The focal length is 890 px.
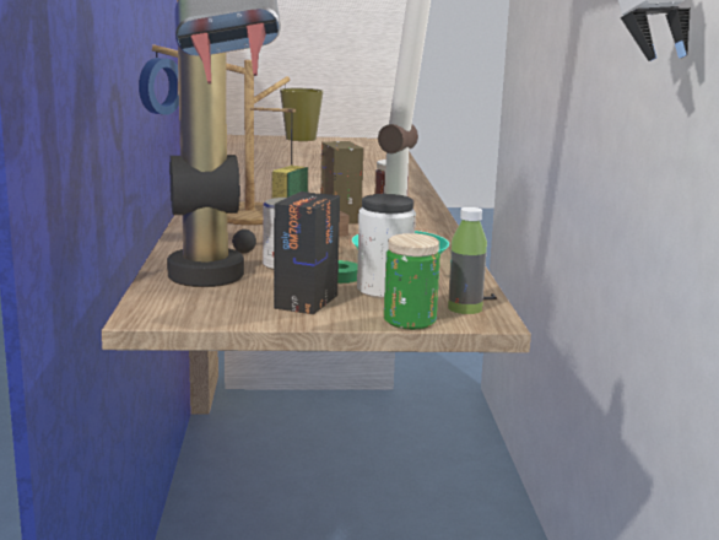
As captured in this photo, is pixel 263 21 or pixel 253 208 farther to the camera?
pixel 253 208

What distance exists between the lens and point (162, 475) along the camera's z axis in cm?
240.1

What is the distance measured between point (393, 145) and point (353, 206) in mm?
203

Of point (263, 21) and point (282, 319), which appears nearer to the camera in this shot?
point (263, 21)

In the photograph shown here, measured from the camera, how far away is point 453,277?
4.241 ft

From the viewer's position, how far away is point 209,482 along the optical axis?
2568mm

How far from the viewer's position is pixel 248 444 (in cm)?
279.3

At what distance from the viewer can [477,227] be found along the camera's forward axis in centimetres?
127.1

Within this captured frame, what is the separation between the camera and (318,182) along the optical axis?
2.20 meters

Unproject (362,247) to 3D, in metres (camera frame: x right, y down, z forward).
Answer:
(0.005, -0.034, 1.343)

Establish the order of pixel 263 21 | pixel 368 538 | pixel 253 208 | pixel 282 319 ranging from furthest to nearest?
pixel 368 538 > pixel 253 208 > pixel 282 319 > pixel 263 21

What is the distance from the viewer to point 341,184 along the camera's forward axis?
1769 millimetres

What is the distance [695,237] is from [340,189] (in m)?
0.67

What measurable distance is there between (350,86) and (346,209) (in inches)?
47.57

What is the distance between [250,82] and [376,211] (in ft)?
1.88

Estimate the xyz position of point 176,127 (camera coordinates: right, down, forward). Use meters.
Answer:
(-0.526, -0.410, 2.556)

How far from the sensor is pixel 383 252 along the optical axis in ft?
4.35

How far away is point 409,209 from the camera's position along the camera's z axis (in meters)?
1.32

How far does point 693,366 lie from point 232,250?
2.575 feet

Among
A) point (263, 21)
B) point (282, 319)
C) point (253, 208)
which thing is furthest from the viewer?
point (253, 208)

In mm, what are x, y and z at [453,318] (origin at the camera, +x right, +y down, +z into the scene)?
(135, 69, 1278)

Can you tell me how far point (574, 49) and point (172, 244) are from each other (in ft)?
3.70

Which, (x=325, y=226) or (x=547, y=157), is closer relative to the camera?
(x=325, y=226)
